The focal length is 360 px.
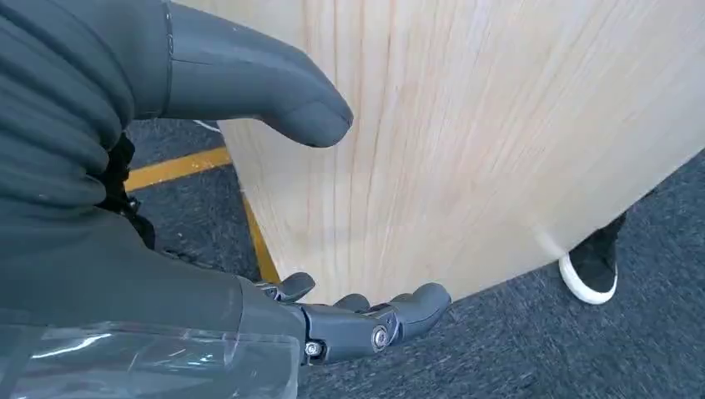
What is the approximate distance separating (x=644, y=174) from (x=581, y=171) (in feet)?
0.601

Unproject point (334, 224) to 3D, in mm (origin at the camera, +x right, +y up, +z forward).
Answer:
(-14, -19, 284)

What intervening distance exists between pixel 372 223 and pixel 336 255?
5.1cm

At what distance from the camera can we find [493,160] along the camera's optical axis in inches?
11.85

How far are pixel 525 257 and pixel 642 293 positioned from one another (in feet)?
1.133

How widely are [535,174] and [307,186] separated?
0.249 m

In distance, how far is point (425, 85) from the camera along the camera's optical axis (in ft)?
0.649

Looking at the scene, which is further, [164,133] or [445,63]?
[164,133]

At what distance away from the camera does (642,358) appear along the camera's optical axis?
69.4cm

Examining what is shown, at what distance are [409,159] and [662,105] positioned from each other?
0.911 feet

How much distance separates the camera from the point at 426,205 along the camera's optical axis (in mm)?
320

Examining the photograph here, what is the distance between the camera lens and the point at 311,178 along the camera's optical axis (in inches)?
8.88

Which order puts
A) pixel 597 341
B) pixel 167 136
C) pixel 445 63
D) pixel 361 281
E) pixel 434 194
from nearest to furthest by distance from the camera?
pixel 445 63, pixel 434 194, pixel 361 281, pixel 597 341, pixel 167 136

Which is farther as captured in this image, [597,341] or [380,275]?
[597,341]

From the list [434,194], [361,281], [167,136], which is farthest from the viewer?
[167,136]

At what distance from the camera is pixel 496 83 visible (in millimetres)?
220

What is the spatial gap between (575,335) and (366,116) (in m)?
0.741

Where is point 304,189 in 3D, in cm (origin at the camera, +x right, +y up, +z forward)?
(-3.1, 0.7, 23.1)

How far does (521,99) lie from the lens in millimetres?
245

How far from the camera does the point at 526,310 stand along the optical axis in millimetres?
731

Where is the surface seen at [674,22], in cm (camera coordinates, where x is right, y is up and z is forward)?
(21.3, 11.8, 23.8)

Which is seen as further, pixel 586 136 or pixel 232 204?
pixel 232 204

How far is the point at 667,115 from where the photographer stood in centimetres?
36.4
